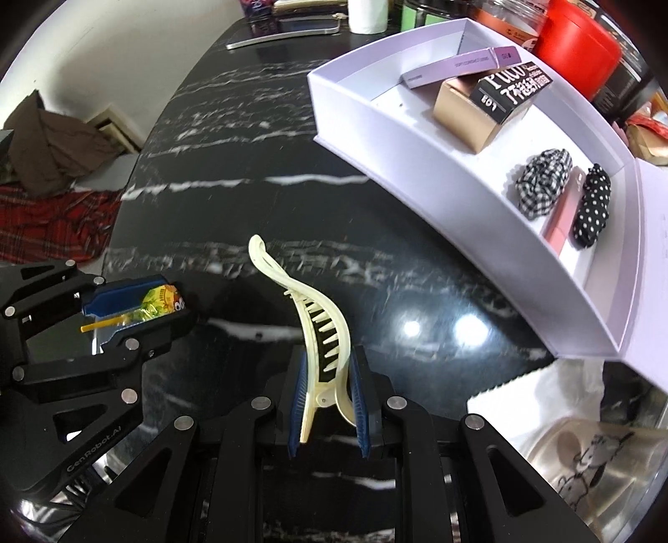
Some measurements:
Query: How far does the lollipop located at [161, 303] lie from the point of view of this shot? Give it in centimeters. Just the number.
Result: 12.3
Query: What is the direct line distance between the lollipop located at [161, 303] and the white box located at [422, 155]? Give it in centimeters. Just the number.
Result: 15.3
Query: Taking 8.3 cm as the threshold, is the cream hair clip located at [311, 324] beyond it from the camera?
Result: Yep.
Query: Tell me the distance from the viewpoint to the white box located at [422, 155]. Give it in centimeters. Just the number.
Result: 9.8
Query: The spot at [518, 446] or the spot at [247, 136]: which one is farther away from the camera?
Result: spot at [247, 136]
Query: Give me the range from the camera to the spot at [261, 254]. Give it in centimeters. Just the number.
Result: 13.3
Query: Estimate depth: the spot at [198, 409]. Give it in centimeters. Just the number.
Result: 13.1
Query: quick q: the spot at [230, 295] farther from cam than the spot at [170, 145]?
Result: Nope.
